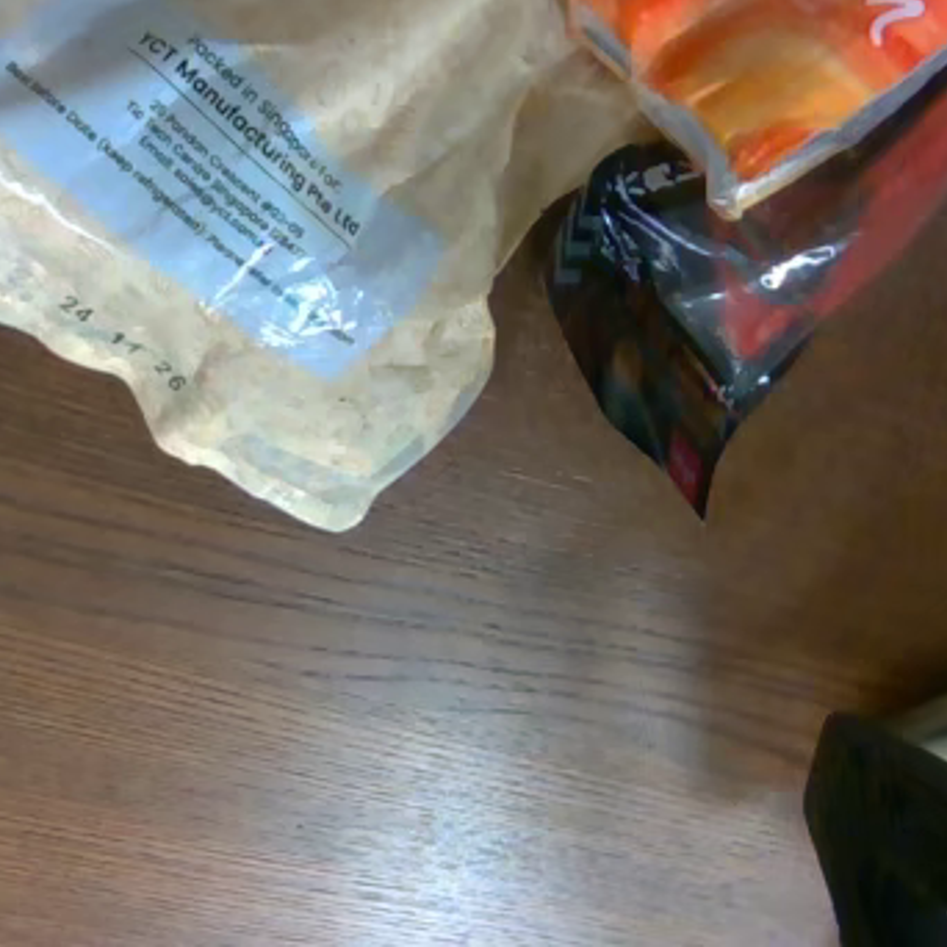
Please say distance from gripper finger tip until the snack packet at 773,45. (Unit: centimeters) 12.2 cm.
